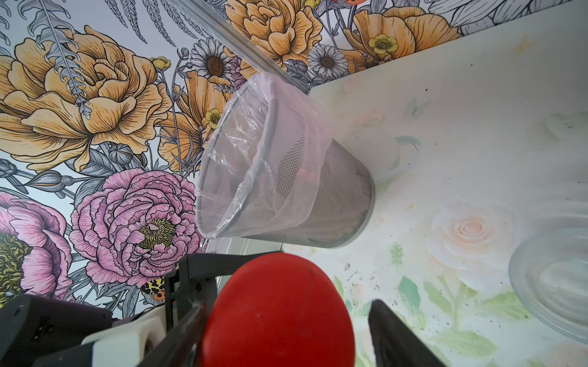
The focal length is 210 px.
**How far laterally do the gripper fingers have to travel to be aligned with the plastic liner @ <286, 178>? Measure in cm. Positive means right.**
-0.5

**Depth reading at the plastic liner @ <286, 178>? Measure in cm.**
26.2

